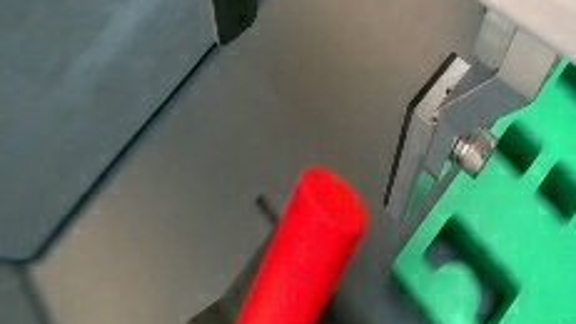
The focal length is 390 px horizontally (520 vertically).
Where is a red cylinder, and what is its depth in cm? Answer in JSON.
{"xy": [322, 225], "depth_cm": 23.7}
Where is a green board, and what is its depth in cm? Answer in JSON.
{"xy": [514, 265], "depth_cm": 28.5}
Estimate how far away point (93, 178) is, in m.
0.417
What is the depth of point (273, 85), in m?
0.416
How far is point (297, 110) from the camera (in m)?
0.403
